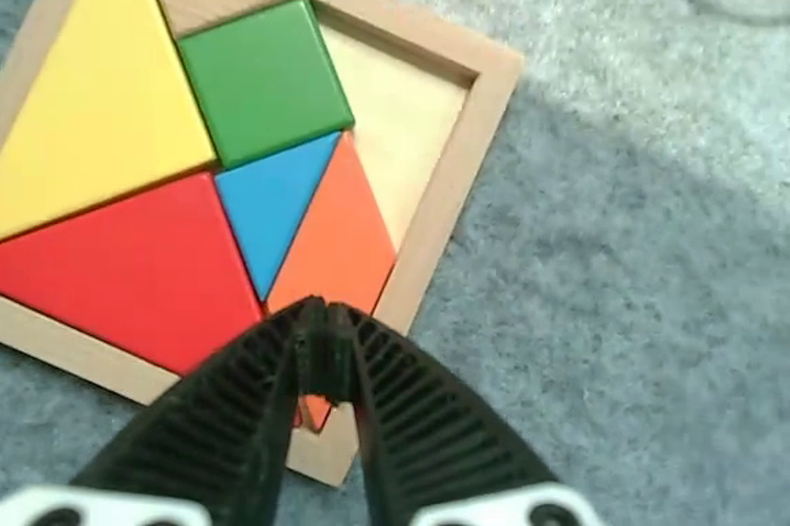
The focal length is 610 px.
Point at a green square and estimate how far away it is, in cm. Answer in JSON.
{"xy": [264, 75], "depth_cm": 15.6}
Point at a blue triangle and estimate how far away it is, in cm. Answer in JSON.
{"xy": [272, 205], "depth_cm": 15.5}
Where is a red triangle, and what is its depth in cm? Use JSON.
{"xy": [122, 272], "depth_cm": 15.3}
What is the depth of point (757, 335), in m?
0.167
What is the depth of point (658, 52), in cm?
17.1
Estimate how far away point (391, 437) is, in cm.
8.9
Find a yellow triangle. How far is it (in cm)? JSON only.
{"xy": [94, 103], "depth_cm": 15.5}
